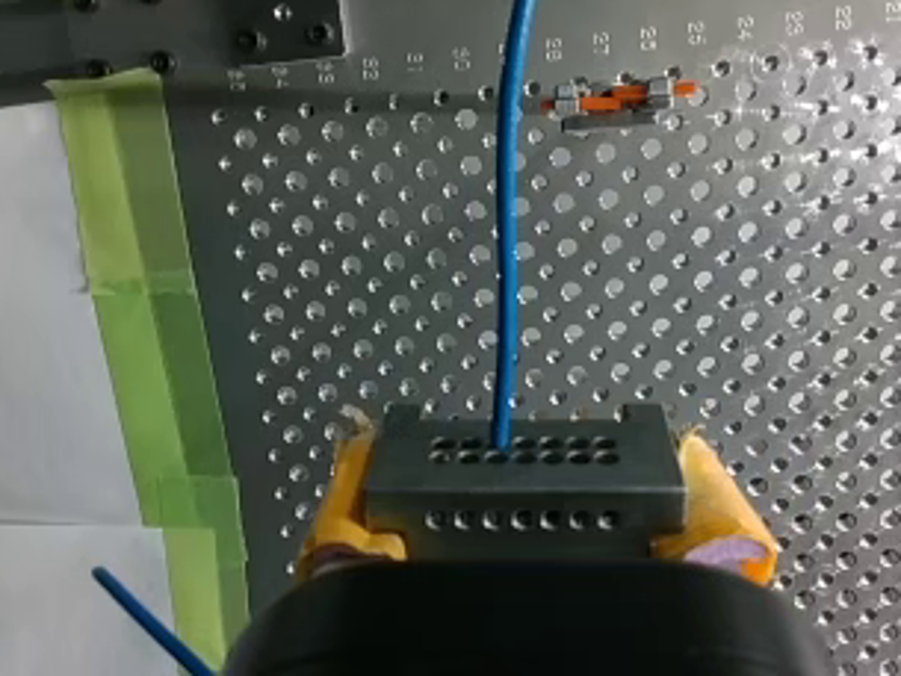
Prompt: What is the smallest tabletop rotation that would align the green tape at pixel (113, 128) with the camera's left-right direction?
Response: about 83 degrees

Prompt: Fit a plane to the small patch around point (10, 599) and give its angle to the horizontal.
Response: about 4 degrees

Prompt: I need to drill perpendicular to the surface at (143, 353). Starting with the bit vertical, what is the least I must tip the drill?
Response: about 0 degrees

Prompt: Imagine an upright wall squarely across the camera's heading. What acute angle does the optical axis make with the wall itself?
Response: about 16 degrees

